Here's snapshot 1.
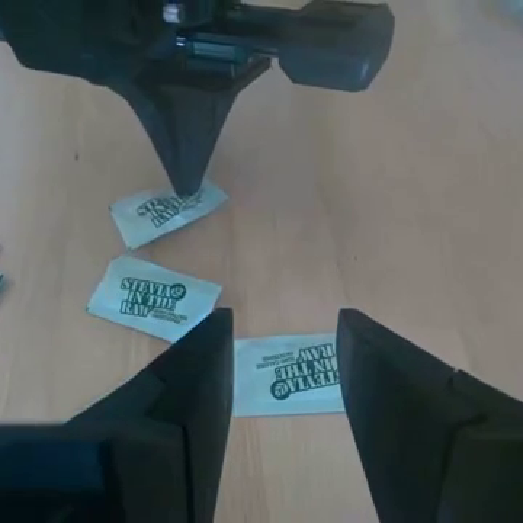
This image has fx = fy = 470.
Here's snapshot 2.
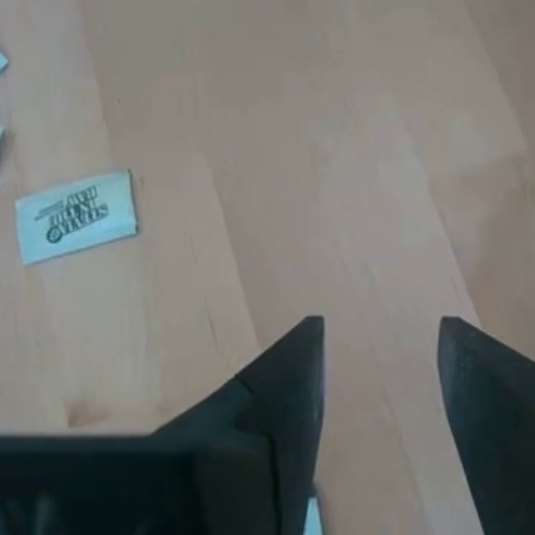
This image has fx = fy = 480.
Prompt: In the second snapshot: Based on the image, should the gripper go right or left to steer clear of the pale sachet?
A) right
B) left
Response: A

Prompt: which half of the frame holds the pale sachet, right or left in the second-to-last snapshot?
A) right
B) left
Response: B

